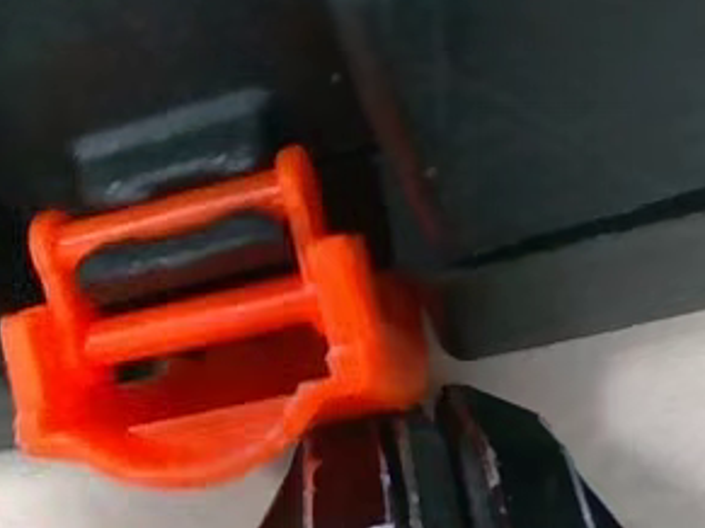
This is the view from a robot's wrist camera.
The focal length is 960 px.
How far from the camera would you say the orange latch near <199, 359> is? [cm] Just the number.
7.4
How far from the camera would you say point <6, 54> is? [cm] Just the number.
6.6
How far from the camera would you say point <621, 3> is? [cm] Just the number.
5.7
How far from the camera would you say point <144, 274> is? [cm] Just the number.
6.8
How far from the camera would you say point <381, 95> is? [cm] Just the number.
6.3
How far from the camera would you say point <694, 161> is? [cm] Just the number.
7.1
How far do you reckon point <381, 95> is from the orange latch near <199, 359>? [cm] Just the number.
2.5
